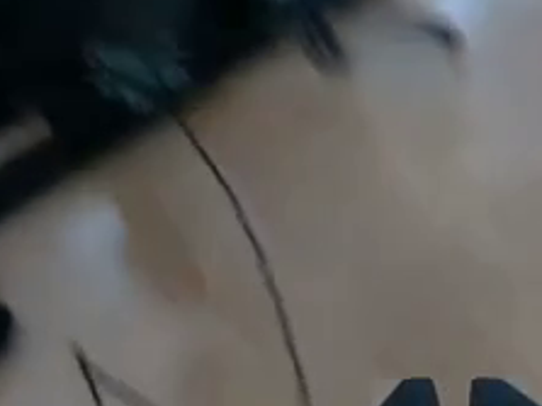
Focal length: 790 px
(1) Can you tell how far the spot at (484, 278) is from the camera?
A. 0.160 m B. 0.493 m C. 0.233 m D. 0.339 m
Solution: D
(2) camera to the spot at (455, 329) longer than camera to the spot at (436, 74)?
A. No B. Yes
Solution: A
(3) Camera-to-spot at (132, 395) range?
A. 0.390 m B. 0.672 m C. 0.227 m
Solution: A
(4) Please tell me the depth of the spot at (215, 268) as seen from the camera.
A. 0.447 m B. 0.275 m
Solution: A
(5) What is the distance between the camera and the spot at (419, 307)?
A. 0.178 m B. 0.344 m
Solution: B
